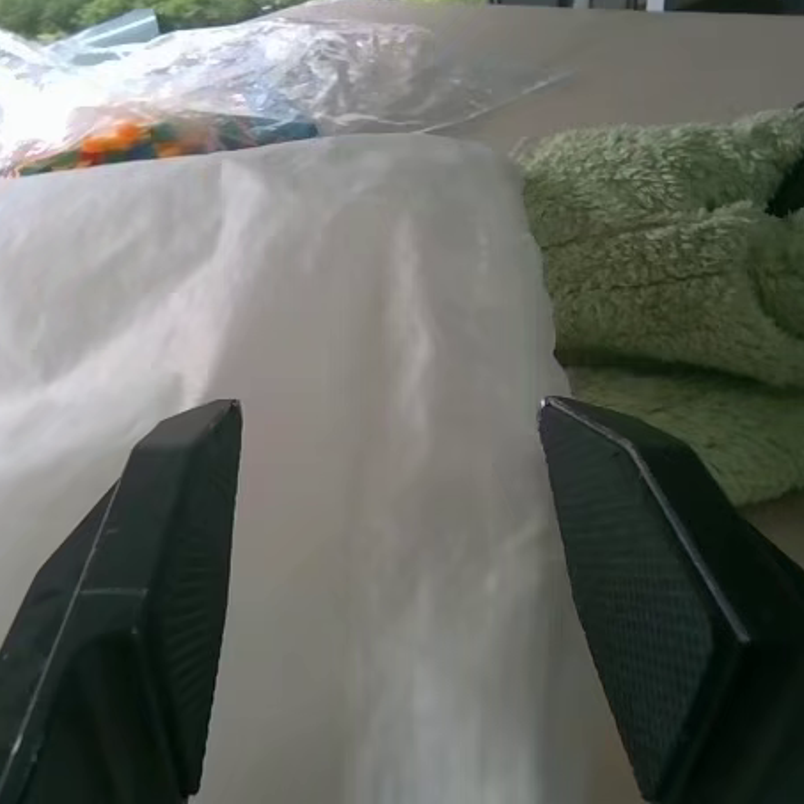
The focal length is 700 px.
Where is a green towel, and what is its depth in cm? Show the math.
Location: (725, 323)
Endpoints: (700, 124), (740, 502)
Apparent size = √((740 − 700)² + (502 − 124)²) = 380 px
Real size ≈ 9.0 cm
Distance = focal length × real size / apparent size = 700 × 9.0 / 380 = 16.6 cm
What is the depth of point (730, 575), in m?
0.061
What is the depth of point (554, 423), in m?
0.095
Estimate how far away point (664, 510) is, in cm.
6.8
